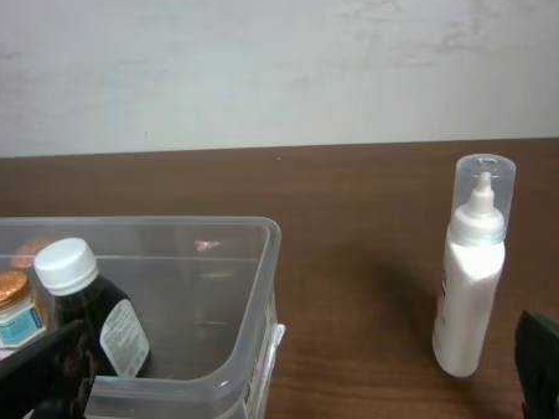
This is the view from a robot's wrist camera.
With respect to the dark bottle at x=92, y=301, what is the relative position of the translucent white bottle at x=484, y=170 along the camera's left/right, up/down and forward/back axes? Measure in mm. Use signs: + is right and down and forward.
226, -79, -25
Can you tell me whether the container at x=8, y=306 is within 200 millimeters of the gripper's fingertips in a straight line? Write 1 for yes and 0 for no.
0
